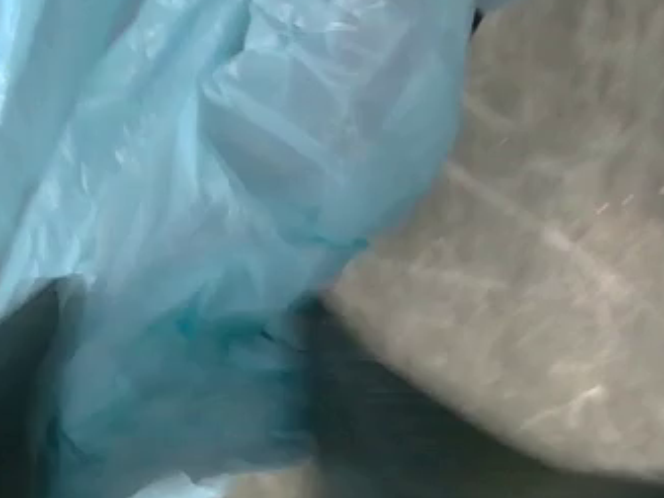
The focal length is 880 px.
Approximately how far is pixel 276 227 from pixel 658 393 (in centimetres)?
30.7

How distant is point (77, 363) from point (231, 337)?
0.075ft

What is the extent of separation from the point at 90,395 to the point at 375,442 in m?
0.052

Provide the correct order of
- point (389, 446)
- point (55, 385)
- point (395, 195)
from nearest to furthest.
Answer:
1. point (389, 446)
2. point (55, 385)
3. point (395, 195)

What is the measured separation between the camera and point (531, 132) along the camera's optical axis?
0.395 meters

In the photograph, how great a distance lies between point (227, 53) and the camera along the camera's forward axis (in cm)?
13.2

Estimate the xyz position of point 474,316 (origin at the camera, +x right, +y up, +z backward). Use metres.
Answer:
(0.064, -0.031, -0.419)

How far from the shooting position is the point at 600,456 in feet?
1.334

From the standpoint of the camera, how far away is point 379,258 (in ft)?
1.422

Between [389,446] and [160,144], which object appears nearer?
[389,446]

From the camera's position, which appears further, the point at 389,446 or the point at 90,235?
the point at 90,235

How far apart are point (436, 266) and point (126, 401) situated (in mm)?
309

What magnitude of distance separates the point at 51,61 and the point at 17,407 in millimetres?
60

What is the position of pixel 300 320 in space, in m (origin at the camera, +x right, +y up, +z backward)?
(-0.005, -0.010, -0.126)

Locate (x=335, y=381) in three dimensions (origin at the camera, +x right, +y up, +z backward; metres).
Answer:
(0.000, -0.015, -0.102)

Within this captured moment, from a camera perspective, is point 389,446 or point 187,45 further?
point 187,45

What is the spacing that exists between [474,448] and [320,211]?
55 millimetres

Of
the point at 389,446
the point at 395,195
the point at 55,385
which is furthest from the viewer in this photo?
the point at 395,195

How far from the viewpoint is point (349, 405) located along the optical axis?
95mm

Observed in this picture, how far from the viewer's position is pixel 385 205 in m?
0.138

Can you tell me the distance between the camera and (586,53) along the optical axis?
0.380 meters

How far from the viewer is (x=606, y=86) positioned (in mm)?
379

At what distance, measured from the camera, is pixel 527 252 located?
1.326ft
